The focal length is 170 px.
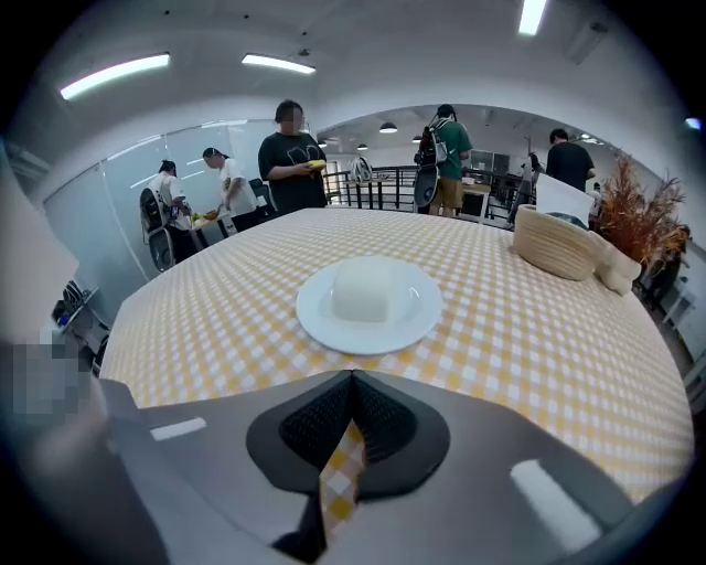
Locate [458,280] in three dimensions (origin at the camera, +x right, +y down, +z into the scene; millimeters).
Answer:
(145, -5, 207)

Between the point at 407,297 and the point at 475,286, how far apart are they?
10.0cm

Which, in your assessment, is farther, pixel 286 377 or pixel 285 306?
pixel 285 306

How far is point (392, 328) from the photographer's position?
0.516 ft

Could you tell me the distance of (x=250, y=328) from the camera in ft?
0.59

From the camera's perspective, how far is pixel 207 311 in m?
0.21

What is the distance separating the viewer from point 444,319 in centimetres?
15.8

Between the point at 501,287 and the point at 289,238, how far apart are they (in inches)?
18.32

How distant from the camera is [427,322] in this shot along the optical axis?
154mm

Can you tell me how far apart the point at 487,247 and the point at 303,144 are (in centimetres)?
138.0

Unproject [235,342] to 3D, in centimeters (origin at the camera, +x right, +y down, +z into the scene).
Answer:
(-13.4, 6.6, 16.2)

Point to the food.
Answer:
[363,289]

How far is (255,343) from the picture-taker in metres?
0.16

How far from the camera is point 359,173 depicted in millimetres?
2395

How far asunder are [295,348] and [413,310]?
12.7 cm

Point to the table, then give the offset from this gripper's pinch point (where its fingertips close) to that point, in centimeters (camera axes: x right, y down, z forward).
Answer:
(254, 248), offset (-25.6, -14.9, 29.3)

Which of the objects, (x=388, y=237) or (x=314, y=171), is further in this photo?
(x=314, y=171)

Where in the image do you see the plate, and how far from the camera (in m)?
(426, 316), 0.161 m

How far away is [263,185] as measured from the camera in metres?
2.50

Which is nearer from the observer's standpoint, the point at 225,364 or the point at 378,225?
the point at 225,364
